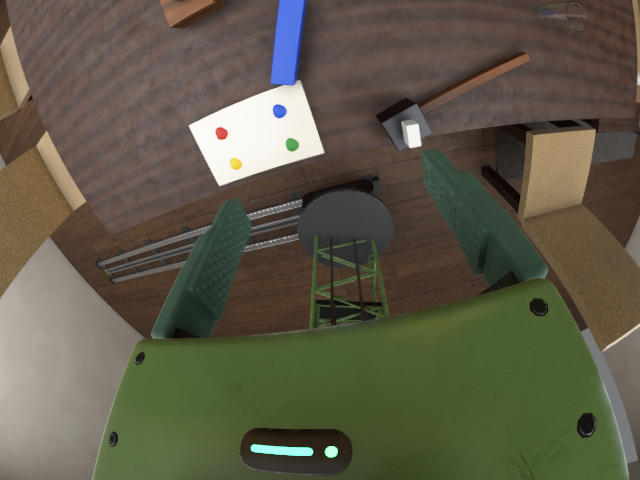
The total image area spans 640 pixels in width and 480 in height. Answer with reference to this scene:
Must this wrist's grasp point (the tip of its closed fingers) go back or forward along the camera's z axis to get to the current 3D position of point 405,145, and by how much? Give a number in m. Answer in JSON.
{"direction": "forward", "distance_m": 0.330}

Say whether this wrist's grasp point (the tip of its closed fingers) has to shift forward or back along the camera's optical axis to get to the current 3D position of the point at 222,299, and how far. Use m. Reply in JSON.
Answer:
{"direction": "back", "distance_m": 0.031}

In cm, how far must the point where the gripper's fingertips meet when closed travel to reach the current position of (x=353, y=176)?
132.1

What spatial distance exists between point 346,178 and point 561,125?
1228mm

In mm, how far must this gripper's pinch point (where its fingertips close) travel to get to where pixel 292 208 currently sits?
1381

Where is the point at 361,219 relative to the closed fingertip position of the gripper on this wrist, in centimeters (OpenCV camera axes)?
(19.7, -7.2, 113.5)

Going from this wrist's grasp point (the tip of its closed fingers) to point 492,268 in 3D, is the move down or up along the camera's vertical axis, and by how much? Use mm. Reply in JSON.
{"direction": "down", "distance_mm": 37}

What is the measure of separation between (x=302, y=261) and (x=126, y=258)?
5.101 ft

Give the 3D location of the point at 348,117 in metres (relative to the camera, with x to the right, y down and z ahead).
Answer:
(0.060, -0.256, 0.510)

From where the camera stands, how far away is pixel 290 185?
57.33 inches

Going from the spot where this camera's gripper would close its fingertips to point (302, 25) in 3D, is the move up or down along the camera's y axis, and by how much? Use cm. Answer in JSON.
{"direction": "up", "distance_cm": 36.3}

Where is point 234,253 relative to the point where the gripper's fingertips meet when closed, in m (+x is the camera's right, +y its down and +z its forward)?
(-0.049, 0.035, -0.013)

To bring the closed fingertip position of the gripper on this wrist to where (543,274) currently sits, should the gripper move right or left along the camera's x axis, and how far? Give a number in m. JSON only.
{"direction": "right", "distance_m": 0.055}

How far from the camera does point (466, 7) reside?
0.33 m

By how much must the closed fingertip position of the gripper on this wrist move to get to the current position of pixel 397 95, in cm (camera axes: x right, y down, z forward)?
(15.4, -27.0, 33.0)

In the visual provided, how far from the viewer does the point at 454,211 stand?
0.10m

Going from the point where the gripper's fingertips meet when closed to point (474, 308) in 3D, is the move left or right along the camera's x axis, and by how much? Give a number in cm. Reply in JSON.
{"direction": "right", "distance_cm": 2.3}

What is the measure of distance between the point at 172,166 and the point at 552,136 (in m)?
1.34

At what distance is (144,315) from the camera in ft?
8.03

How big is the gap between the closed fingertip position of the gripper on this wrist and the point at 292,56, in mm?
392
